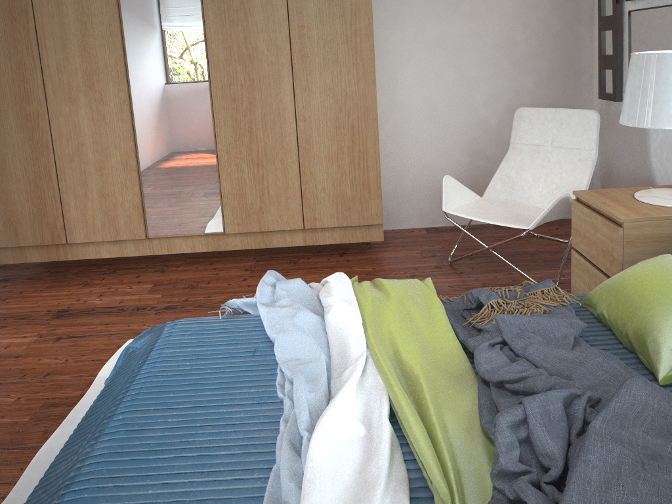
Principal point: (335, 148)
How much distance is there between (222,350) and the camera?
1.75 metres

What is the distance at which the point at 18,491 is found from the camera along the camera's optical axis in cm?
162

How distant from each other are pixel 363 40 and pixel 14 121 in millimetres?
1915

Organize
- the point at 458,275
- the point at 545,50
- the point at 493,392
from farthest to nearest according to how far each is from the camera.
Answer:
the point at 545,50
the point at 458,275
the point at 493,392

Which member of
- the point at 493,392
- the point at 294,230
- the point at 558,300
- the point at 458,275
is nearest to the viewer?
the point at 493,392

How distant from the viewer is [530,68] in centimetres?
363

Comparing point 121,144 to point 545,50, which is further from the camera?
point 545,50

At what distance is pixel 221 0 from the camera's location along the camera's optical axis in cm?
297

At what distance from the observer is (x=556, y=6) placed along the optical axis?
140 inches

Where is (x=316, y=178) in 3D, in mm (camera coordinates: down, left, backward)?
(164, 106, -3127)

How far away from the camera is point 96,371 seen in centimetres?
225

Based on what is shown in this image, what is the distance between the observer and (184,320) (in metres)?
1.99

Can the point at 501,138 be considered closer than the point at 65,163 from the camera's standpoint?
No

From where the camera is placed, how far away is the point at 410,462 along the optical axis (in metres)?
1.23

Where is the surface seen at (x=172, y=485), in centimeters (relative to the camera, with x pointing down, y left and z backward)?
(71, 34, -121)

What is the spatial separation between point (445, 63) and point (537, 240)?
1214 millimetres

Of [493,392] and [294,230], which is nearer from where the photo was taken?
[493,392]

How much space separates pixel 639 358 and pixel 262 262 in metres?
2.18

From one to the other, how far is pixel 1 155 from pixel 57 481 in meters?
2.26

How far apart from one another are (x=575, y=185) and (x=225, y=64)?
6.34 ft

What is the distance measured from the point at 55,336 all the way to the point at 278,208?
1.22m

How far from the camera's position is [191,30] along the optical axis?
301 centimetres

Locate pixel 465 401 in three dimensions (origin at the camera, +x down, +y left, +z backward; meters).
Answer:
(0.58, -0.30, -1.31)
